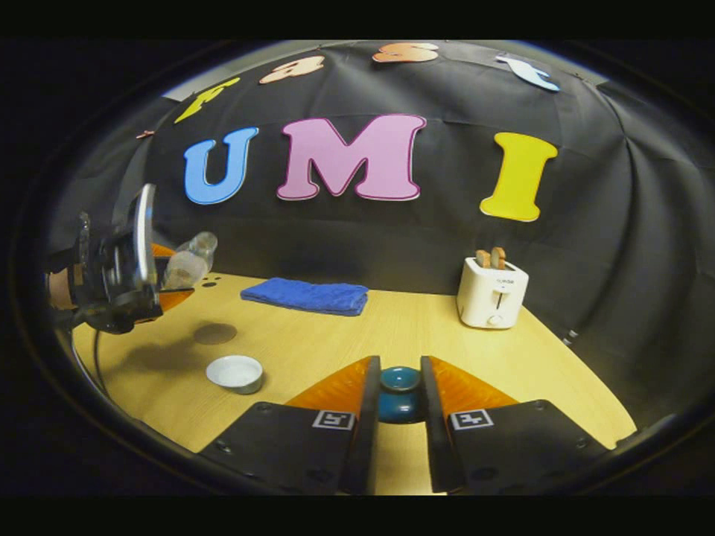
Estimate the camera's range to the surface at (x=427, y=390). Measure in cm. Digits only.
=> 9.0
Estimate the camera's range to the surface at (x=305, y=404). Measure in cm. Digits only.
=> 8.0
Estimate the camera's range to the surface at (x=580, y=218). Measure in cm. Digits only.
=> 38.1
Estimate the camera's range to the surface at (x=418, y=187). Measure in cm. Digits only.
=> 49.9
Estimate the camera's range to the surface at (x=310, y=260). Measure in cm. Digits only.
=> 66.4
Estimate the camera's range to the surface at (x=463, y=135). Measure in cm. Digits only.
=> 40.4
